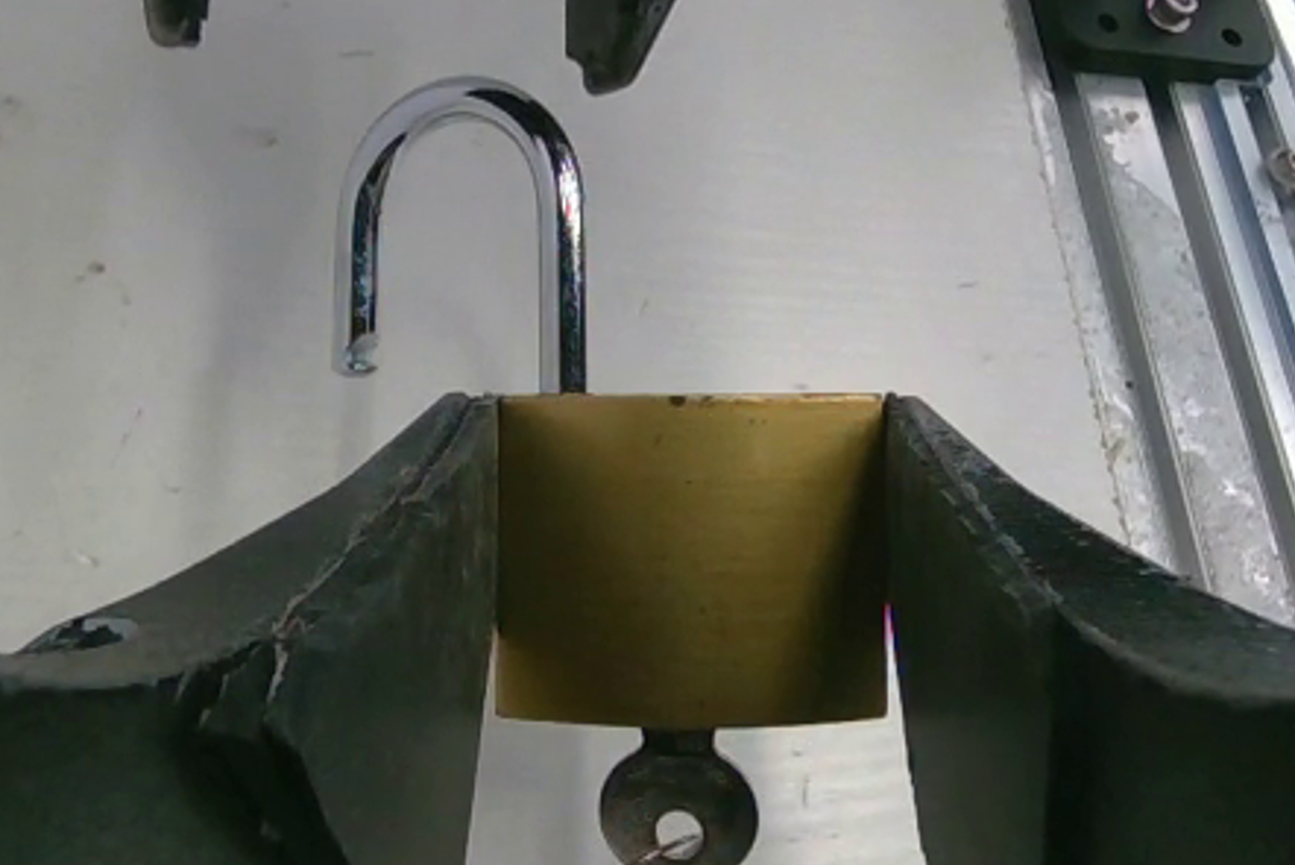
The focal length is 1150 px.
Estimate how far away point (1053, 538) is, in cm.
9.5
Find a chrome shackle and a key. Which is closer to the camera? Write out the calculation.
Chrome shackle: pixel (464, 200), depth ≈ 24.7 cm
Key: pixel (672, 813), depth ≈ 14.1 cm
Compare the depths: 14.1 < 24.7
Closer: key
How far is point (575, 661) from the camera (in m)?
0.135
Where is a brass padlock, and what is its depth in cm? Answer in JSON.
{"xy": [689, 555], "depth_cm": 13.4}
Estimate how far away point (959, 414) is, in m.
0.253
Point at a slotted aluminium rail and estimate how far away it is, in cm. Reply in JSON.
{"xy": [1281, 247], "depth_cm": 30.0}
